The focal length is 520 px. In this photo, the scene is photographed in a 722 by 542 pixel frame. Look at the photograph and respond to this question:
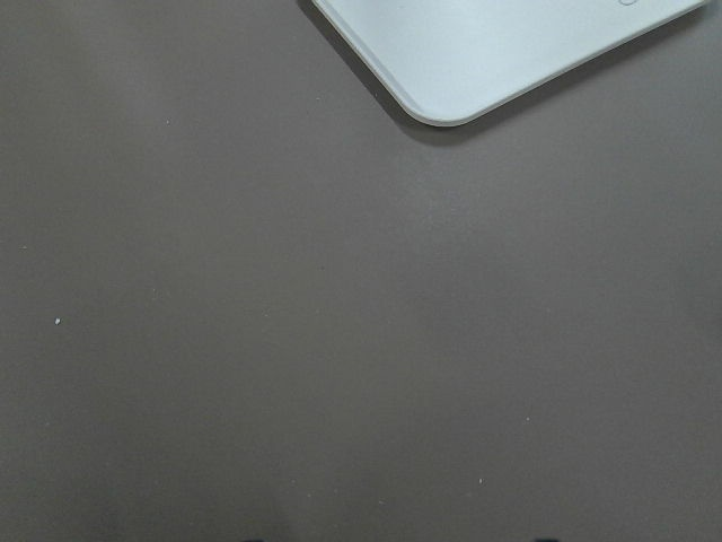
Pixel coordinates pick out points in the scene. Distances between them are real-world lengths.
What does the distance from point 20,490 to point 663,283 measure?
37.7 cm

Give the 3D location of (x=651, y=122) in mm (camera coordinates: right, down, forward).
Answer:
(206, -107, 371)

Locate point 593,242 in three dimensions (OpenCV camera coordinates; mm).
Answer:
(146, -20, 329)

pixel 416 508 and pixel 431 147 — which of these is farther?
pixel 431 147

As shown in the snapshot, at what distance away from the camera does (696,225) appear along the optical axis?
0.33 metres

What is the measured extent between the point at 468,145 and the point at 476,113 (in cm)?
2.2

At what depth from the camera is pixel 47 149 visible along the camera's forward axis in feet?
1.20

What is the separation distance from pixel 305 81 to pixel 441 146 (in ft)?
0.38

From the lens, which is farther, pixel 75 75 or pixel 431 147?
pixel 75 75

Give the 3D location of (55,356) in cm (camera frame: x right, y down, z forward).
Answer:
(-17.6, 4.7, 30.1)

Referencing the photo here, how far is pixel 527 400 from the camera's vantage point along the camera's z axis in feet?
0.94

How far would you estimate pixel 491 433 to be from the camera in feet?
0.92

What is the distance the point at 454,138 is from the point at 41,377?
11.75 inches

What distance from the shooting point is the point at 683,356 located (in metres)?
0.30

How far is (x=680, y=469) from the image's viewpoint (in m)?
0.27

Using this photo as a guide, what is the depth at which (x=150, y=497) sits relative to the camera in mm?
268

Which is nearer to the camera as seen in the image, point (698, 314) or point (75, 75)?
point (698, 314)

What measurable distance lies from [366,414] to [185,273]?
14.0cm

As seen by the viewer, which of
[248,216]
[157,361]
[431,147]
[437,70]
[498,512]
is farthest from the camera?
[437,70]

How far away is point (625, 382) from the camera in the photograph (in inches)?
11.44

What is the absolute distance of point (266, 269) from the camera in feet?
1.06

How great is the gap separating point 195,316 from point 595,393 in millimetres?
231

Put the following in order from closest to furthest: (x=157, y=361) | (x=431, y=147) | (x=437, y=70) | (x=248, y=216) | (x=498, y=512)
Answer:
(x=498, y=512), (x=157, y=361), (x=248, y=216), (x=431, y=147), (x=437, y=70)
